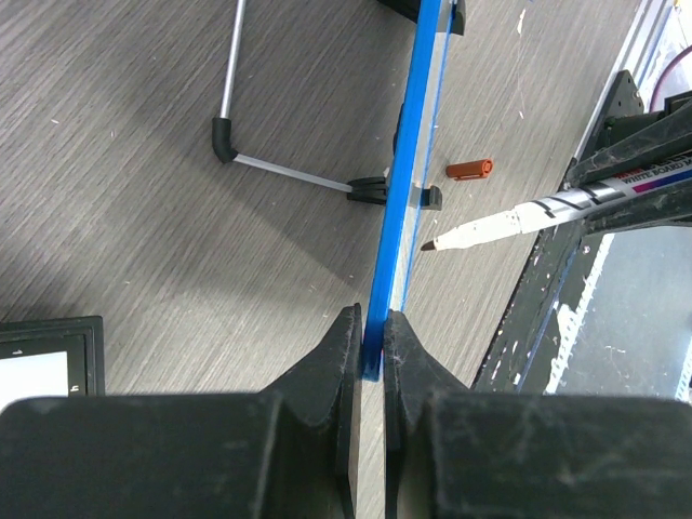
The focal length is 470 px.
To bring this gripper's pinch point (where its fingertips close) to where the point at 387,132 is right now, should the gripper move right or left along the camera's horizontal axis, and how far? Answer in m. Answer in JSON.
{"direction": "right", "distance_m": 0.024}

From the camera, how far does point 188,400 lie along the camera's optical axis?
35 millimetres

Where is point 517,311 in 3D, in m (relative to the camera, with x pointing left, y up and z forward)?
(-0.172, -0.053, 0.458)

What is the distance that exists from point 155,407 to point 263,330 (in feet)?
0.89

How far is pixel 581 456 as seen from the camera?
0.03 metres

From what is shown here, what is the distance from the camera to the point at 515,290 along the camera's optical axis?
18.00 inches

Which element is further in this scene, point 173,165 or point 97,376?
point 173,165

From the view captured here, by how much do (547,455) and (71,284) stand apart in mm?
260

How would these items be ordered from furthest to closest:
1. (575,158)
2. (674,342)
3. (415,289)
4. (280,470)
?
(674,342) > (575,158) > (415,289) > (280,470)

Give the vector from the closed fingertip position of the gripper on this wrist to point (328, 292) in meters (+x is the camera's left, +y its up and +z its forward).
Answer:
(0.020, -0.004, 0.180)

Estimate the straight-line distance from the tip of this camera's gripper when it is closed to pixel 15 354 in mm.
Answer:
168

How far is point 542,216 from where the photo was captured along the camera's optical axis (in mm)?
148

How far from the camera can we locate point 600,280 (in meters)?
0.55

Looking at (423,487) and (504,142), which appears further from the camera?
(504,142)

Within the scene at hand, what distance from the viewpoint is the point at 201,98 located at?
274 millimetres

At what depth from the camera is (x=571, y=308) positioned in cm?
51.0

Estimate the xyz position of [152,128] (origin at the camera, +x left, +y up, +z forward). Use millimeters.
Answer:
(104, 71, 260)

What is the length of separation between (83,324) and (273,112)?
16.3 cm

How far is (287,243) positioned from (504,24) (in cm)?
30.5

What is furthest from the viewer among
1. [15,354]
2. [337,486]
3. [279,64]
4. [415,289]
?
[415,289]

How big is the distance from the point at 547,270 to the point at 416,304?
19.0cm

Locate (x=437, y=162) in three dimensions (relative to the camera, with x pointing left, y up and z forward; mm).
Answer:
(-76, 80, 385)

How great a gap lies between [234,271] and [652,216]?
22.5cm

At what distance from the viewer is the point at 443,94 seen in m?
0.39

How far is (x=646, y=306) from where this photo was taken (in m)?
0.62

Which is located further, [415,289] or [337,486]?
[415,289]

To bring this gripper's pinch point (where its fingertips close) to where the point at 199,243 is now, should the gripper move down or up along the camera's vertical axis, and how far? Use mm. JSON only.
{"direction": "up", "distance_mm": 28}
